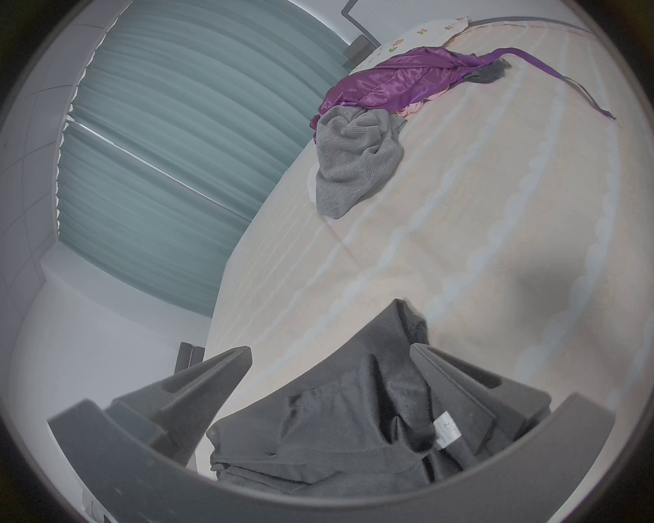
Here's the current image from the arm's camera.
How far into the scene is the surface at 175,191, counting from the camera?
Answer: 1169mm.
How far into the scene is the surface at 335,382, counting from the camera?
Answer: 153mm.
How far into the scene is the surface at 202,305, counting from the camera?
Answer: 1994mm.
How far into the scene is the surface at 247,335, counting from the camera?
Answer: 385mm.
How far into the scene is the surface at 336,334, counting from the camera?
Answer: 190mm.
How far into the scene is the surface at 439,344, counting from the camera?
Answer: 111mm.
Distance, the surface at 202,305 to the surface at 175,191?
Answer: 1476mm.
